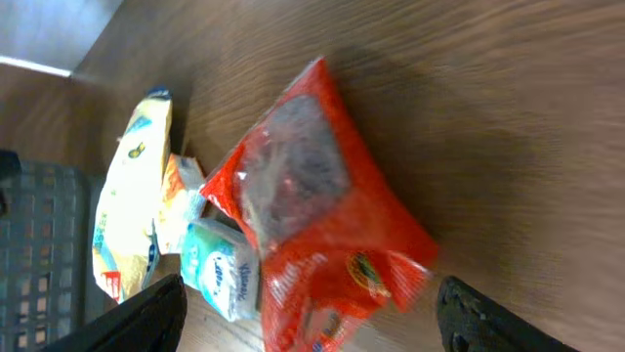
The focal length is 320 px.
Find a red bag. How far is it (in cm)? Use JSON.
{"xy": [344, 244], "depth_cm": 11.2}
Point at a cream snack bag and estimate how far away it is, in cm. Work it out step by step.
Location: (181, 206)
Opposite edges: (172, 252), (190, 157)
Size in pixels = sqrt((190 - 172)^2 + (252 - 157)^2) = 97 px
Actual size: about 8.3 cm
Depth = focal length * actual size / size in pixels = 320 * 8.3 / 97 = 27.4 cm
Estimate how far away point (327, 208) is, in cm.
12.0
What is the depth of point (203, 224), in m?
0.23
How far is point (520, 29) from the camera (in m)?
0.12
